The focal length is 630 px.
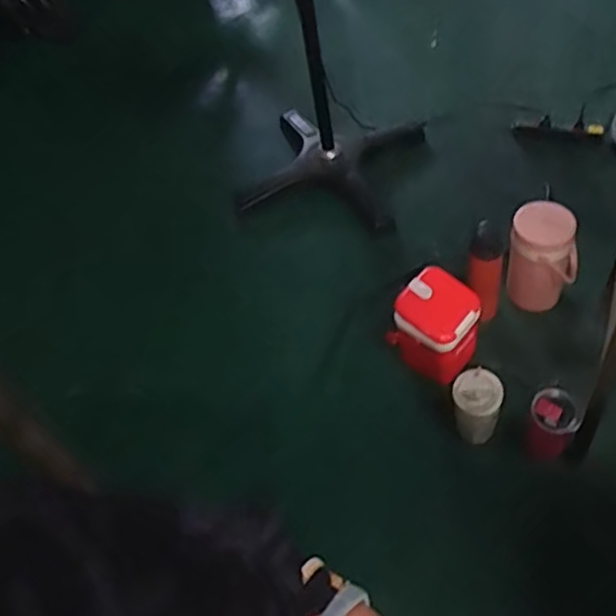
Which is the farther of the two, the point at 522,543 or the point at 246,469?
the point at 246,469

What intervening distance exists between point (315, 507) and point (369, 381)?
32.7cm

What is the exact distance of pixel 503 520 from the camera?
4.717ft

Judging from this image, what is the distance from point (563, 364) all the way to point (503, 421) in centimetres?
25.2

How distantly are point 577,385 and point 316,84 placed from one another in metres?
1.148

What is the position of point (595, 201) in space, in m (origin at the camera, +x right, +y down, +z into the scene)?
(0.964, -0.356, 2.018)

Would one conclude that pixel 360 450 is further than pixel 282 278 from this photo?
No

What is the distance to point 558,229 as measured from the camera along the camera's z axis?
136.9 cm

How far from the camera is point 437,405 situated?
5.020 feet

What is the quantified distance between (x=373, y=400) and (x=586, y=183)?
1094 millimetres

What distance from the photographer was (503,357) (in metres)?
1.596

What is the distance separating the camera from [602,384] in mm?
1018

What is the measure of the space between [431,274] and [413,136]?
0.786 m

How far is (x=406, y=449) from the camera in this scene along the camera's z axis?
1.548 meters

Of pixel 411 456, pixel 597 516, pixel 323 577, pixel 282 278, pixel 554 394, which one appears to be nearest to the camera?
pixel 323 577

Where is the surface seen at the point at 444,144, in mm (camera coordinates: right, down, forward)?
(442, -530, 1978)

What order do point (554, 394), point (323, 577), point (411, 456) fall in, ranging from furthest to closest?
point (411, 456) > point (554, 394) > point (323, 577)

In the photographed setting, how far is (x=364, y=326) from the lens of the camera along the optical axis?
5.193 ft

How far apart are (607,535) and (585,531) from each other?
0.046 meters

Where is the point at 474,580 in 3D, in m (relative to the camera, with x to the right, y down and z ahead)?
(0.373, 0.600, 1.432)

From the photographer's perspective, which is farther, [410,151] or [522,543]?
[410,151]

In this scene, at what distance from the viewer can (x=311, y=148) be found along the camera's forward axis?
2.041 meters

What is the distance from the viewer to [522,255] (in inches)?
55.59
